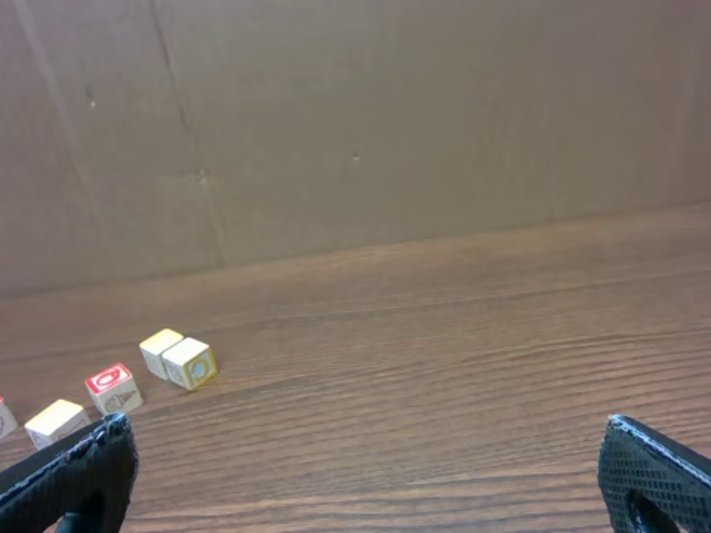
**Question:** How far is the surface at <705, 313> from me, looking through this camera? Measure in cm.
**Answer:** Roughly 42.0 centimetres from the viewpoint.

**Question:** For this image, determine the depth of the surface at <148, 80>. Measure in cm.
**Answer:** It's 54.2 centimetres away.

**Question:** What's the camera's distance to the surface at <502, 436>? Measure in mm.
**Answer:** Depth: 326 millimetres.

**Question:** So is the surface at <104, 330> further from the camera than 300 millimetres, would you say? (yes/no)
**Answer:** Yes.

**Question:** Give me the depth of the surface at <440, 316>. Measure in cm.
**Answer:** Roughly 47.1 centimetres from the viewpoint.

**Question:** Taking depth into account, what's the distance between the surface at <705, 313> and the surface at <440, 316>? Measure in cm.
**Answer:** Close to 23.5 centimetres.

